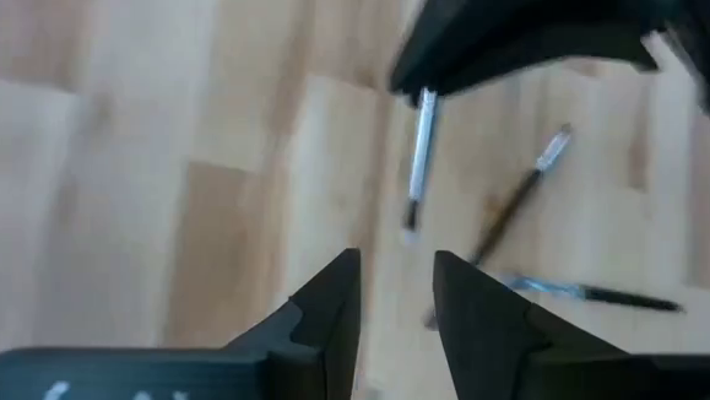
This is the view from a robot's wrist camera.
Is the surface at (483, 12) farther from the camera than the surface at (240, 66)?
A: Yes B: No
B
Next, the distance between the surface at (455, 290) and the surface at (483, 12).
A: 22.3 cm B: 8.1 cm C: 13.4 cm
B
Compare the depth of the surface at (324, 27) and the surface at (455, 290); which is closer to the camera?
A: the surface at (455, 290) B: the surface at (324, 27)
A
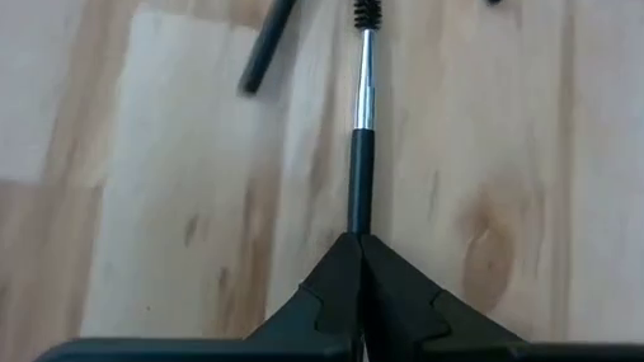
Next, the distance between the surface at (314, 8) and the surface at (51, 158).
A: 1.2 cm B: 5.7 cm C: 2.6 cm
B
